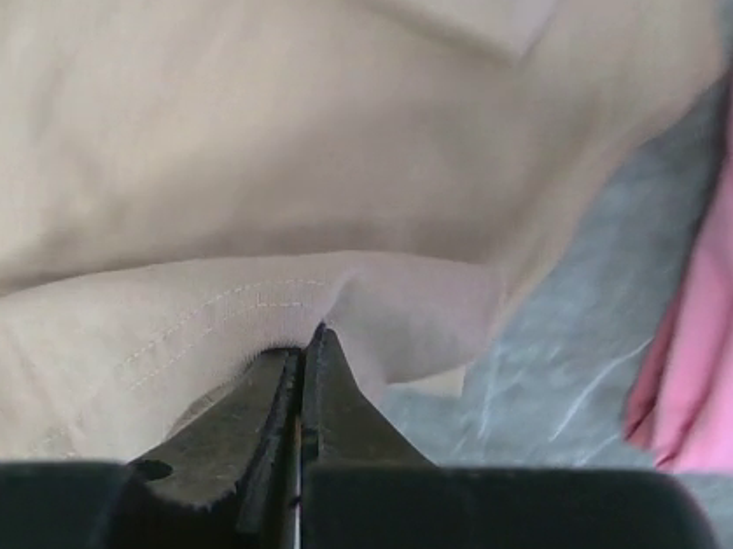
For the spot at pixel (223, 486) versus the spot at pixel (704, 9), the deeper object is the spot at pixel (704, 9).
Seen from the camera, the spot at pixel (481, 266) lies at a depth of 26.4 centimetres.
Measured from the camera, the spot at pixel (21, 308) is 22.3 centimetres away.
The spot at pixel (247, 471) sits 7.5 centimetres from the camera.
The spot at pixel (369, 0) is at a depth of 21.9 centimetres.
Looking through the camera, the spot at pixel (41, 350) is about 22.4 centimetres away.
